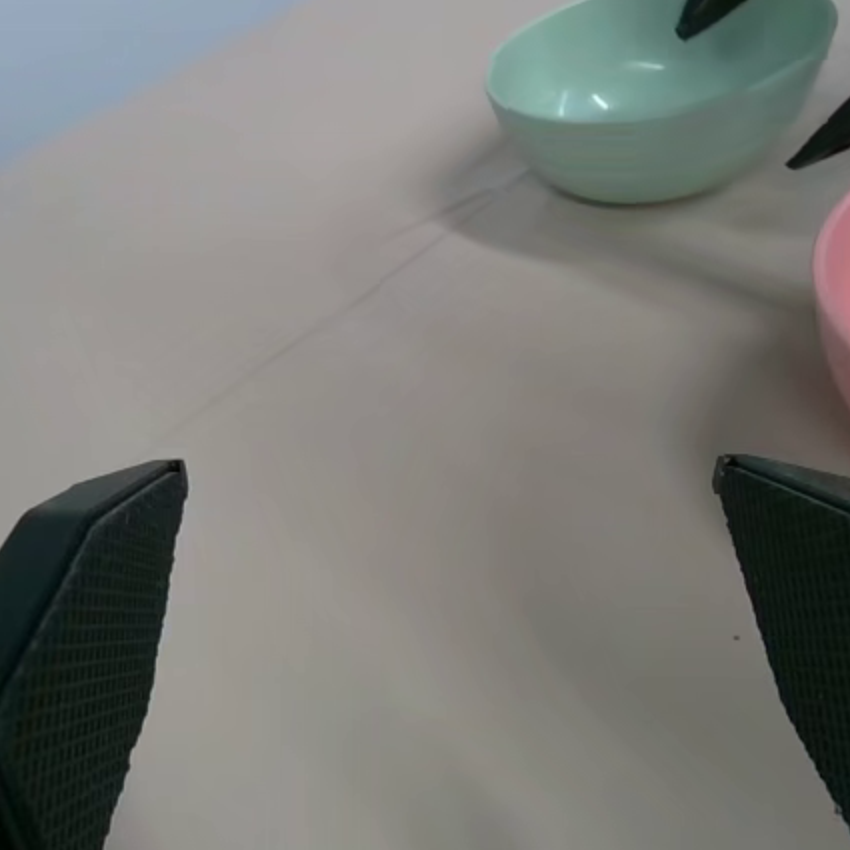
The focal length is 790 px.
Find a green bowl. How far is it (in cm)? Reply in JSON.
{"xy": [667, 89], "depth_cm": 37.3}
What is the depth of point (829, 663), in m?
0.08
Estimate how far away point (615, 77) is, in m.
0.38
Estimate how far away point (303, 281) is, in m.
0.37
